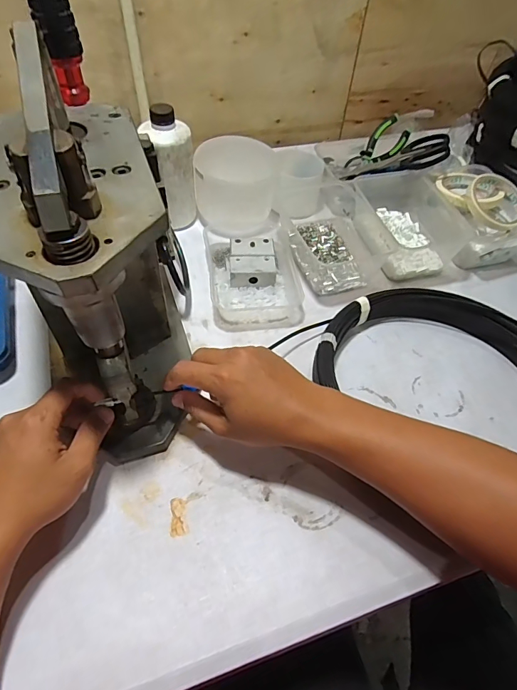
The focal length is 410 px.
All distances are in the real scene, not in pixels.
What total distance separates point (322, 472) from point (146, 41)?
30.16 inches

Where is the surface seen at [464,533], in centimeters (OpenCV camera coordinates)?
(14.9, 13.6, 29.4)

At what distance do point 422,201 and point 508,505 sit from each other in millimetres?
520

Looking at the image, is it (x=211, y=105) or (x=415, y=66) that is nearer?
(x=211, y=105)

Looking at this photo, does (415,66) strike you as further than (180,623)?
Yes

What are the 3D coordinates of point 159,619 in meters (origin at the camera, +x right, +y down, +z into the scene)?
(-0.078, 0.216, 0.321)

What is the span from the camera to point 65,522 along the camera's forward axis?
0.361m

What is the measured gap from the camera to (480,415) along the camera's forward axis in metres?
0.460

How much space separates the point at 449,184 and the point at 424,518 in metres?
0.548

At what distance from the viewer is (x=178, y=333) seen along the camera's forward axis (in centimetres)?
49.7

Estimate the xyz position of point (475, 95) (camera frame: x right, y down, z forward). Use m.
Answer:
(0.505, -0.580, 0.948)

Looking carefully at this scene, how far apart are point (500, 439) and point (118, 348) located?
0.406m

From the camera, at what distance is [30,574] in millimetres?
334

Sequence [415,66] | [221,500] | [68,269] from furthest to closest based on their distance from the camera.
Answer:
[415,66] > [221,500] > [68,269]

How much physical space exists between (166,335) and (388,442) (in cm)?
28.2

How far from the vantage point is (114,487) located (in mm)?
388

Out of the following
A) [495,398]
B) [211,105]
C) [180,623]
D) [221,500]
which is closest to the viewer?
[180,623]

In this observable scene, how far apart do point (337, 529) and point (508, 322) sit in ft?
1.053

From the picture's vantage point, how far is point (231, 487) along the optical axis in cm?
39.3

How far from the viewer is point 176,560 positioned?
350 millimetres

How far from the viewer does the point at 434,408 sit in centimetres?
46.0

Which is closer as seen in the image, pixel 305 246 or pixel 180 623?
pixel 180 623

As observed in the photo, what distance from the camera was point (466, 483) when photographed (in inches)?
11.62
